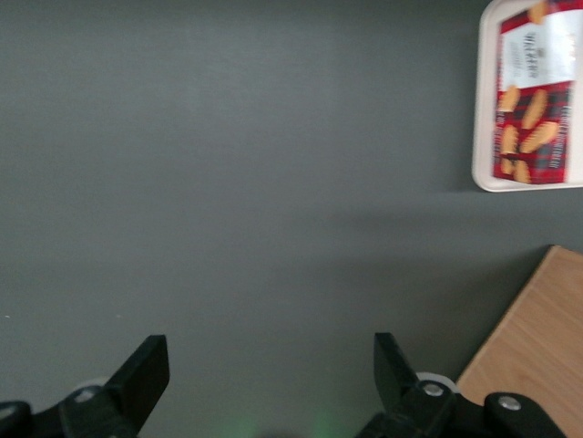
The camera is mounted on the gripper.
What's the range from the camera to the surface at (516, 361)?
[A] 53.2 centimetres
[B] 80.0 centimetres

A

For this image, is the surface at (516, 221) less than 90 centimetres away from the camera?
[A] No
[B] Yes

B

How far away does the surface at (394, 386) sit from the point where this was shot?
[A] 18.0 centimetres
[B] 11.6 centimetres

B

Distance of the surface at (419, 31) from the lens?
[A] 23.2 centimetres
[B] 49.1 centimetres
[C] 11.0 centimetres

B

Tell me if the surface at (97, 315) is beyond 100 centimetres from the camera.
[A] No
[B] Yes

A

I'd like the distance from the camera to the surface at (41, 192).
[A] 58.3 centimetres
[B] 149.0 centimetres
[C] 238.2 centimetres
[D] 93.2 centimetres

A

